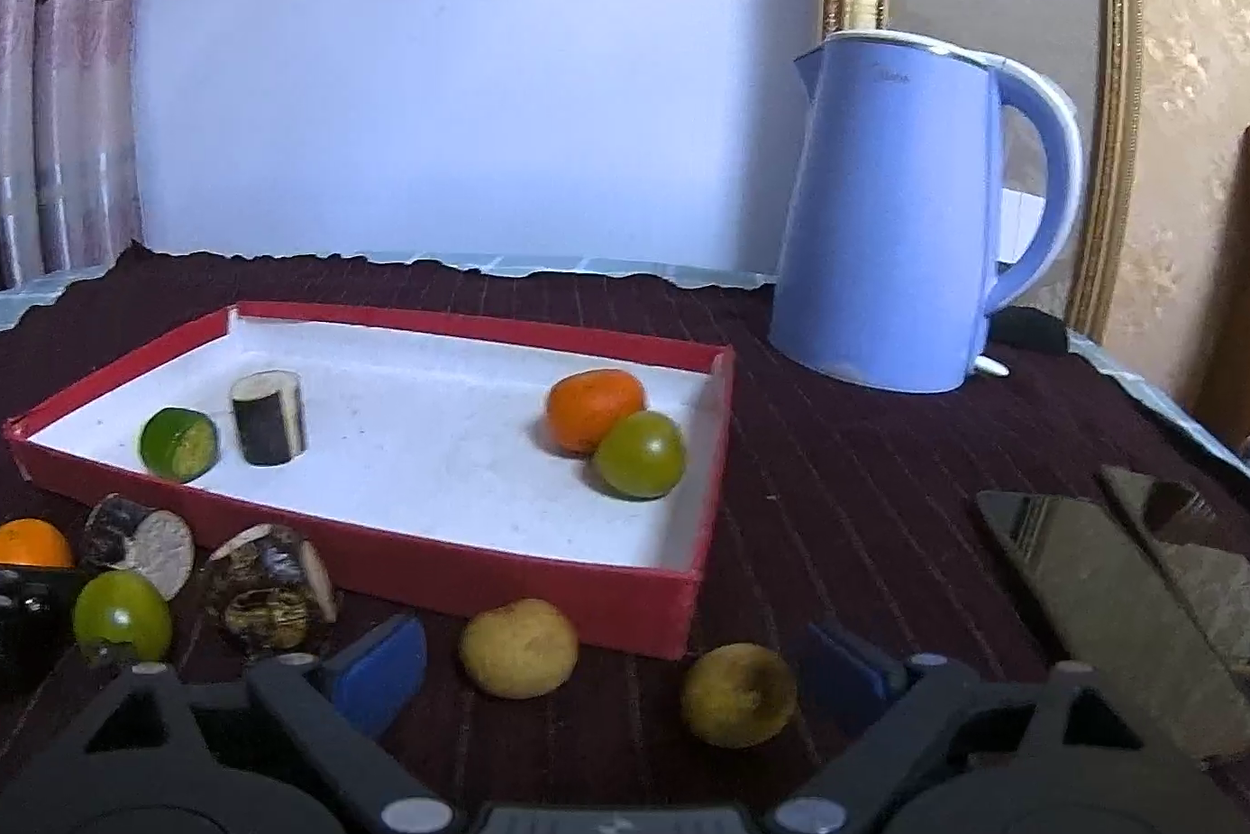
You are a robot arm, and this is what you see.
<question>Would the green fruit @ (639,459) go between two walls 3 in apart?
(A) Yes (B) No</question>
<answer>(A) Yes</answer>
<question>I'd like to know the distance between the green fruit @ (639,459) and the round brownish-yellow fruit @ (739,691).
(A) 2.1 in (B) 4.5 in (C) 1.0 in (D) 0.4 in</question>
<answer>(B) 4.5 in</answer>
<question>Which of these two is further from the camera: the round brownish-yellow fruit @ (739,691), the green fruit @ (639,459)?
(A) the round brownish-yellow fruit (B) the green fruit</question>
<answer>(B) the green fruit</answer>
